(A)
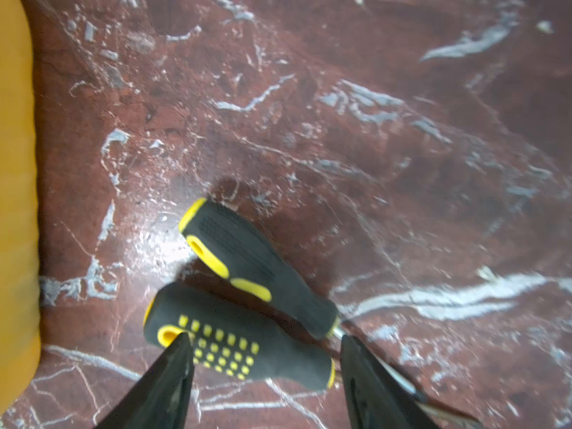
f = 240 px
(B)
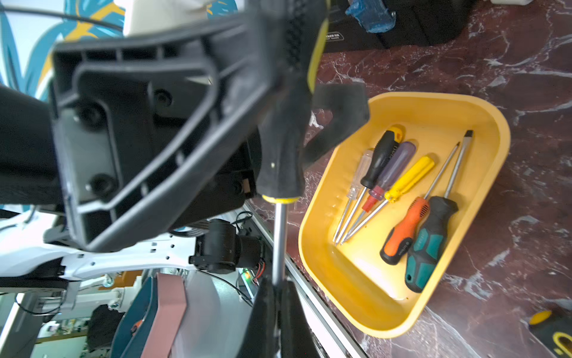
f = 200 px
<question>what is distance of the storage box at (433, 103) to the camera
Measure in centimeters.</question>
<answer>22.1 cm</answer>
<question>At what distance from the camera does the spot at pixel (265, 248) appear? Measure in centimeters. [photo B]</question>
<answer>43.9 cm</answer>
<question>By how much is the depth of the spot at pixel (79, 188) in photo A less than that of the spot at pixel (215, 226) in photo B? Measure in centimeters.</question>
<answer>25.9 cm</answer>
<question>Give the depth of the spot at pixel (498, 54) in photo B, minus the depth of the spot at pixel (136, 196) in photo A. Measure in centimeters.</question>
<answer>11.8 cm</answer>
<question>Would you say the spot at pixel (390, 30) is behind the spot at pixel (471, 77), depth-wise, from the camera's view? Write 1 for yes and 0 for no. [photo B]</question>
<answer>1</answer>
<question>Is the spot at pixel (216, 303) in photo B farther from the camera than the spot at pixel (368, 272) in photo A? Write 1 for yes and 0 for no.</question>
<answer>1</answer>
